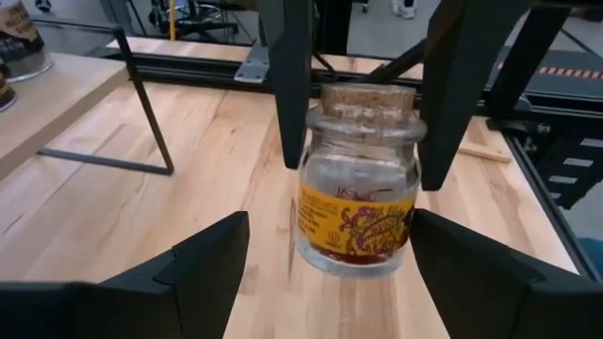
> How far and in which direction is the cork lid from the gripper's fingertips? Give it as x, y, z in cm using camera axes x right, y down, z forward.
0.7, -3.9, -2.3
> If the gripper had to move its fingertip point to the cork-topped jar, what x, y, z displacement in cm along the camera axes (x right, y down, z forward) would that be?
0.6, -2.0, -2.2
